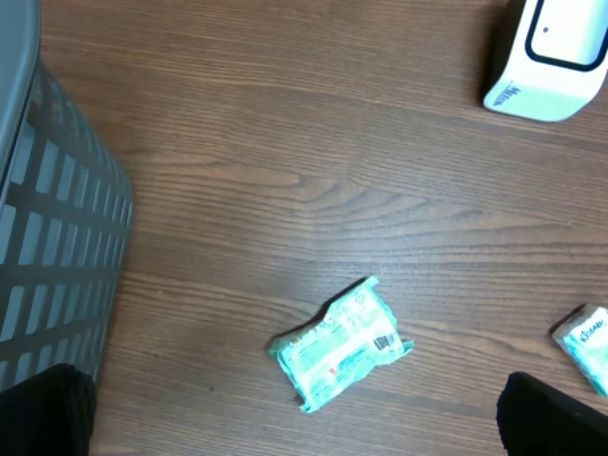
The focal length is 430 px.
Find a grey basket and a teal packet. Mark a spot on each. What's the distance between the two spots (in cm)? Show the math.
Grey basket: pixel (48, 230), depth ≈ 21.9 cm
Teal packet: pixel (331, 352), depth ≈ 38.5 cm
Gap across the image ≈ 19.1 cm
Depth gap = 38.5 − 21.9 = 16.6 cm
Distance = √(gap across the image² + depth gap²) = √(19.1² + 16.6²) = 25.3 cm
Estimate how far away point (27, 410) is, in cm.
7.6
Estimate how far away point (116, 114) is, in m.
0.427
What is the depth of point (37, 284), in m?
0.217
